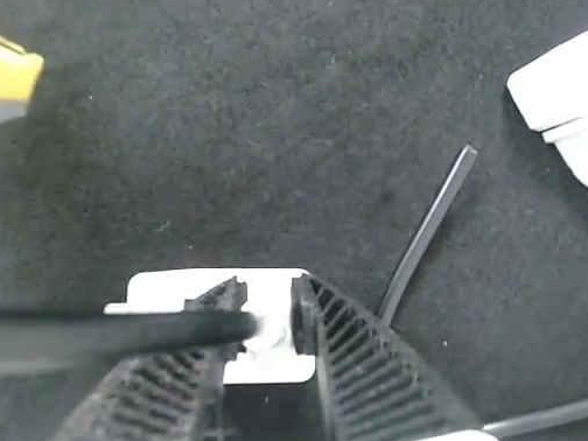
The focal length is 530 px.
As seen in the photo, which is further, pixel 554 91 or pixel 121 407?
pixel 554 91

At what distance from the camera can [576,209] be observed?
166mm

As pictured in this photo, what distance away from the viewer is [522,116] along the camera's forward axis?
17.1cm

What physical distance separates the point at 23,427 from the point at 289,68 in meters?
0.13

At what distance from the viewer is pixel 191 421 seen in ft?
0.28

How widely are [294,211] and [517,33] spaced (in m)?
0.10

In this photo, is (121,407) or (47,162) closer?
(121,407)

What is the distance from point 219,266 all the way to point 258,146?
0.04 m

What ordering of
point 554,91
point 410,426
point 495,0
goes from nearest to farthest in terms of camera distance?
point 410,426, point 554,91, point 495,0

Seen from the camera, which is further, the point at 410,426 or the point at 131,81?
the point at 131,81

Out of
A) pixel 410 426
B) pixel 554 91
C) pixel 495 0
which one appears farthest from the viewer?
pixel 495 0

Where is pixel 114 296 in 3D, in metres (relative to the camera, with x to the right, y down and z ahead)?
(-0.052, 0.022, 0.155)

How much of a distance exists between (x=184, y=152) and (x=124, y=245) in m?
0.03

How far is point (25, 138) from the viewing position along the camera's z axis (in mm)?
162

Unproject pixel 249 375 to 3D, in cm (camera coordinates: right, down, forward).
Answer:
(-1.1, 3.9, 13.3)

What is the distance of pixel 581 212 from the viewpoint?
0.545ft

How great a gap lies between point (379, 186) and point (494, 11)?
0.238 feet

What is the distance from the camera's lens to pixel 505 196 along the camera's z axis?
0.543 ft

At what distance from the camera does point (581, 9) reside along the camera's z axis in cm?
17.8

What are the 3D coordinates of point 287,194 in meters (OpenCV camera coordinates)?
(-0.002, -0.008, 0.162)

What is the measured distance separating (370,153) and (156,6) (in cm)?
8.2

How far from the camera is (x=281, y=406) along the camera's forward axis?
0.497ft

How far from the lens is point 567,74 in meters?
0.15
